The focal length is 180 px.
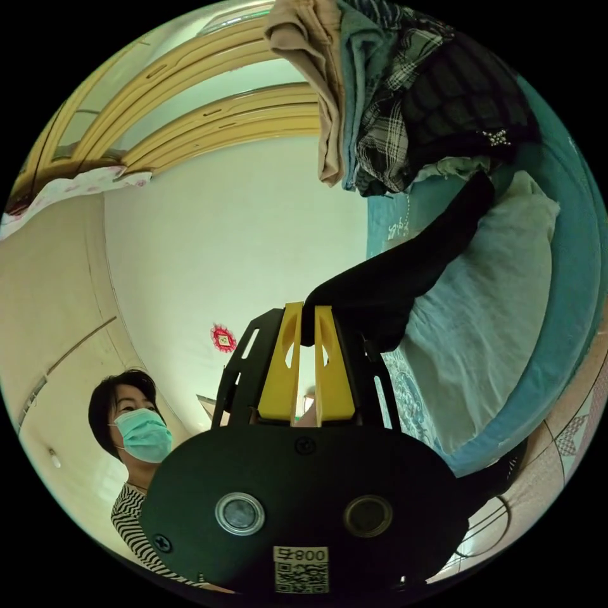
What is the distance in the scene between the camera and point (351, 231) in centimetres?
94.8

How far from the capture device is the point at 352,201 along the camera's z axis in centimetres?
85.2

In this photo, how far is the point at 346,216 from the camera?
2.995ft

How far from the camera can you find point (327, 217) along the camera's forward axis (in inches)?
37.65

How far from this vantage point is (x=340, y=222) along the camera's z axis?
951 millimetres

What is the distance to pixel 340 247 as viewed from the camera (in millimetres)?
1016

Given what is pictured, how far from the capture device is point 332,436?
4.7 centimetres
